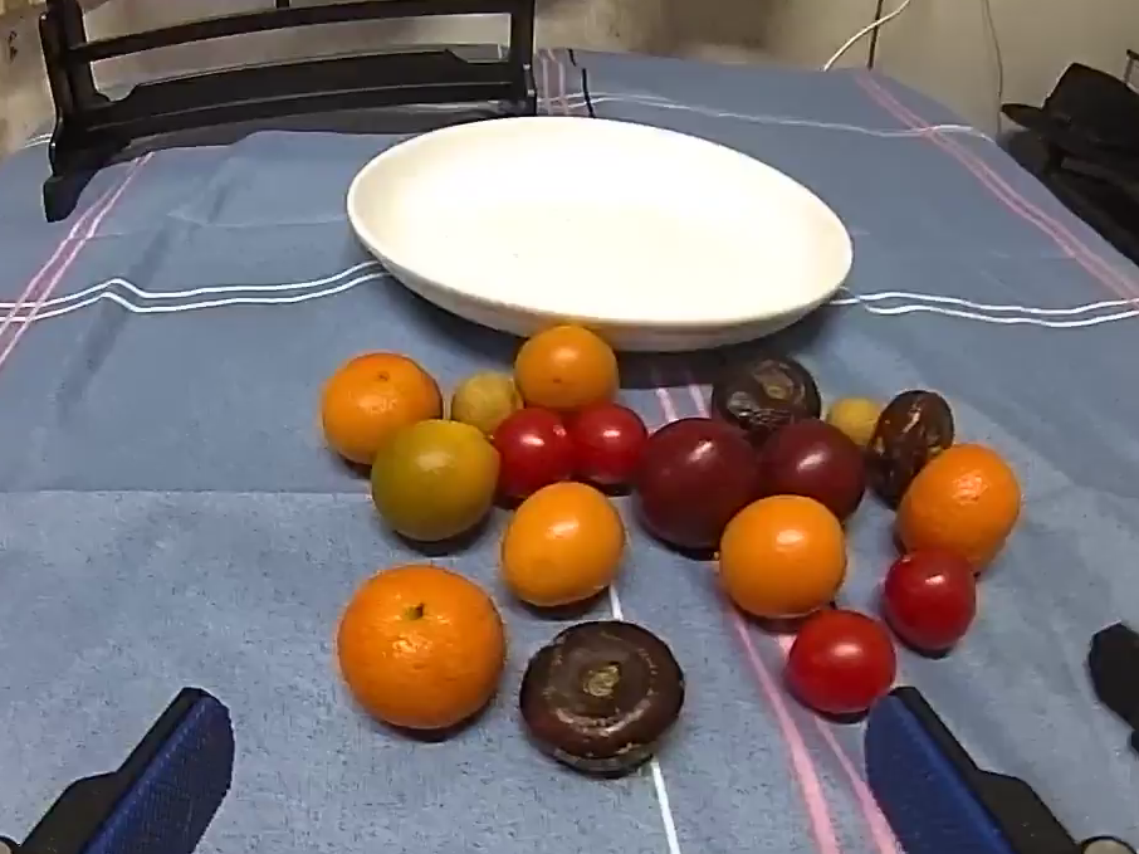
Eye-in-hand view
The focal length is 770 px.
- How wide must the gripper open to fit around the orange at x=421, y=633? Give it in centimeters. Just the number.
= 4.2
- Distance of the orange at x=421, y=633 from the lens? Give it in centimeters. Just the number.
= 18.5
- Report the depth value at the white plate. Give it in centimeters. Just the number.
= 39.9
